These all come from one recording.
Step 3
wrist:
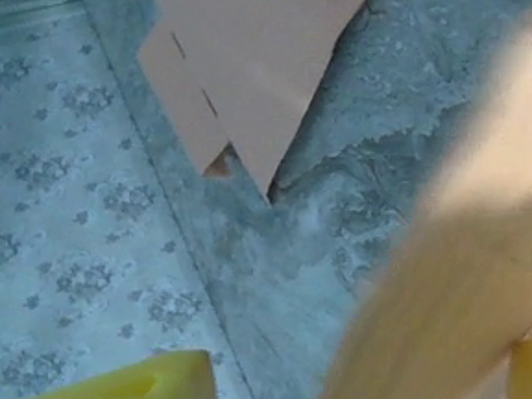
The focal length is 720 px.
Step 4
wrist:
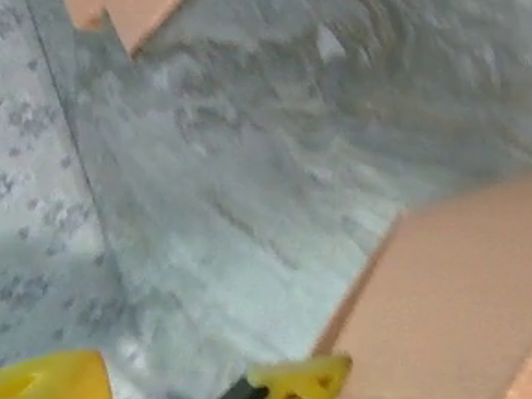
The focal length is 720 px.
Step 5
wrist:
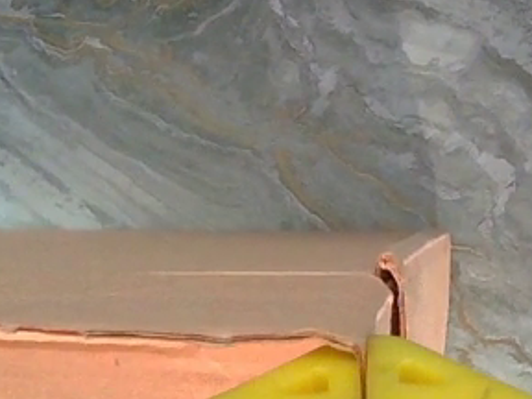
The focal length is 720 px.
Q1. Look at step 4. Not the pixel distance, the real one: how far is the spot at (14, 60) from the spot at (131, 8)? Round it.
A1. approximately 36cm

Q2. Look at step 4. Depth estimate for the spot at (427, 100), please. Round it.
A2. approximately 30cm

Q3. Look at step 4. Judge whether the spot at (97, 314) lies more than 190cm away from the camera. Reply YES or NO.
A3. NO

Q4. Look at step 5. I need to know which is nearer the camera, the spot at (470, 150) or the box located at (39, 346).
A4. the box located at (39, 346)

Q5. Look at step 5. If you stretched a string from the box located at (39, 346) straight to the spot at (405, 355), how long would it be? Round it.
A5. approximately 6cm

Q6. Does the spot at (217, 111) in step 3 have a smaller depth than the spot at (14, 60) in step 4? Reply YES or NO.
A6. YES

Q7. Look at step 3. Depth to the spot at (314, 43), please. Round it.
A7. approximately 30cm

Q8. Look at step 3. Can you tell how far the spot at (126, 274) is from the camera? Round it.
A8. approximately 72cm

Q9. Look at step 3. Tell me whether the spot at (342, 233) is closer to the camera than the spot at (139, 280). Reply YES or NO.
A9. YES

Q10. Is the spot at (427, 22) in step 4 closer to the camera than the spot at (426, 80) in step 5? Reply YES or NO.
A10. NO

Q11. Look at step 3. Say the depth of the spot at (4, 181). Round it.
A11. approximately 72cm

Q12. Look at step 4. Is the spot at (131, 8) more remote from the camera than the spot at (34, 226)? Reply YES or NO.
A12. NO

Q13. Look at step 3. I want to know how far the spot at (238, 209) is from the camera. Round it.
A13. approximately 53cm

